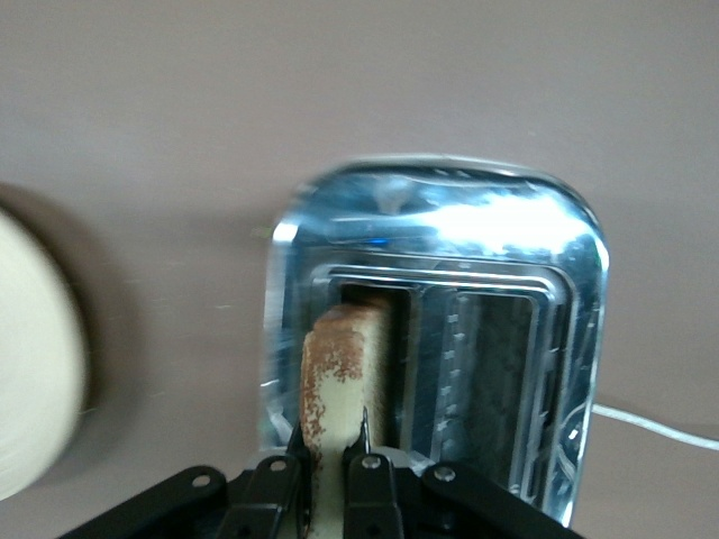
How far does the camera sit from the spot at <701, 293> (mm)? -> 357 mm.
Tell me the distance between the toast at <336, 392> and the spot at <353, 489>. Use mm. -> 28 mm.
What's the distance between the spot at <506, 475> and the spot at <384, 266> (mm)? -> 122 mm.
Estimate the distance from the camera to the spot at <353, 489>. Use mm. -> 105 mm.
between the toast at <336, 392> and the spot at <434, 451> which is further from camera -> The spot at <434, 451>.
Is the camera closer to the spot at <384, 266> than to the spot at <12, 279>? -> Yes.
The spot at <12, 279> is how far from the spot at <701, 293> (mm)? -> 580 mm.
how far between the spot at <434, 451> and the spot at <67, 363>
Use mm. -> 329 mm.
